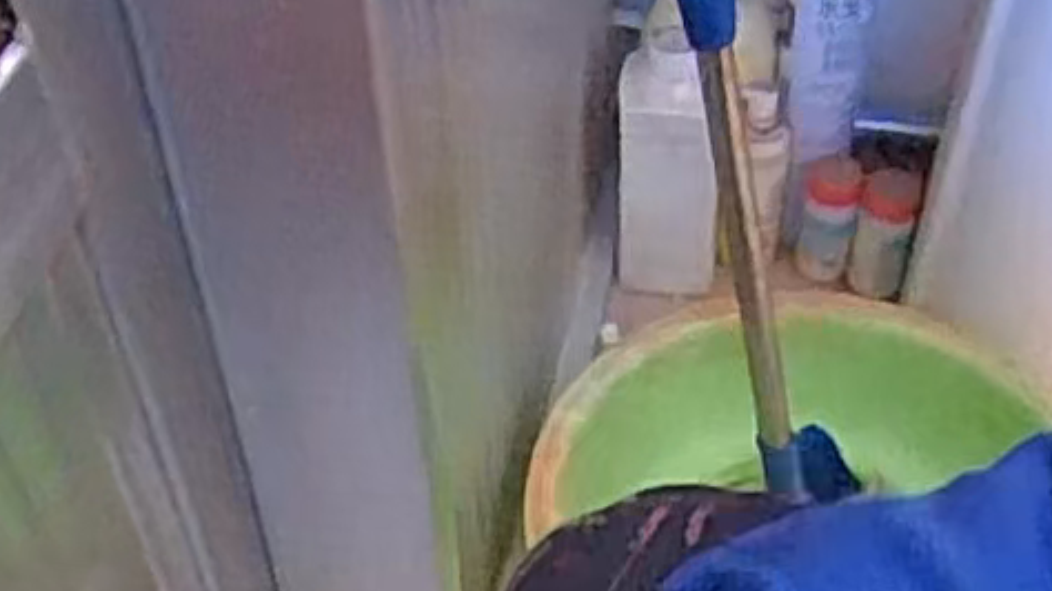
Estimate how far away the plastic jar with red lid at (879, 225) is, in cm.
109.6
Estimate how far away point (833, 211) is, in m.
1.069
